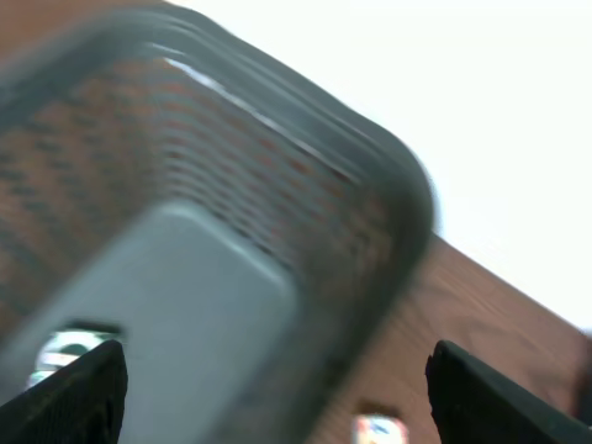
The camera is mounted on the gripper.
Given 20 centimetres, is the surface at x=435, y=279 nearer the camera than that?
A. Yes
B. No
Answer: B
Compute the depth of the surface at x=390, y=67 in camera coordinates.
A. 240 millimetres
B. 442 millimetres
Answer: B
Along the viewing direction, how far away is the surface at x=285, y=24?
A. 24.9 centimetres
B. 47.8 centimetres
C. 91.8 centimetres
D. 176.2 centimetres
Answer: B
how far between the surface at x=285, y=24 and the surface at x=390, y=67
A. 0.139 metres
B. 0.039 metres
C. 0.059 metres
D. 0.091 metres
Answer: A
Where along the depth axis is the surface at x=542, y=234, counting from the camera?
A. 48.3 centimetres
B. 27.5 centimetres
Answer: A
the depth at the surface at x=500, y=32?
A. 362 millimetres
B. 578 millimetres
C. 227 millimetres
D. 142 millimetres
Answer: A
